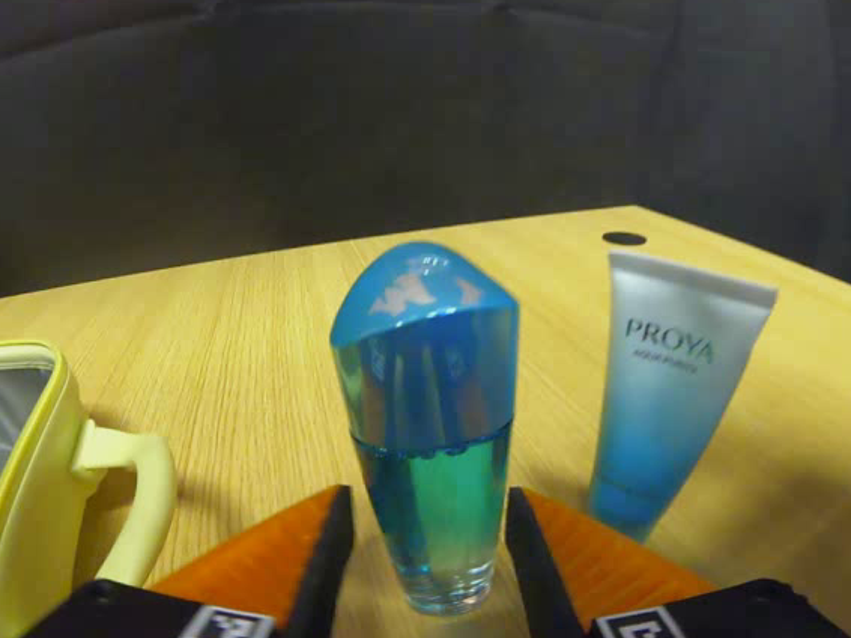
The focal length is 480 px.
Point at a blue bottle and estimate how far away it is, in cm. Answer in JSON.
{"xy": [424, 414], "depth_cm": 9.3}
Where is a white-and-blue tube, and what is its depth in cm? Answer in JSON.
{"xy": [674, 385], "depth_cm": 12.2}
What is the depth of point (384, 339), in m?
0.089
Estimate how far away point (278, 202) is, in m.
0.497
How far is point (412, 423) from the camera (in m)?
0.095
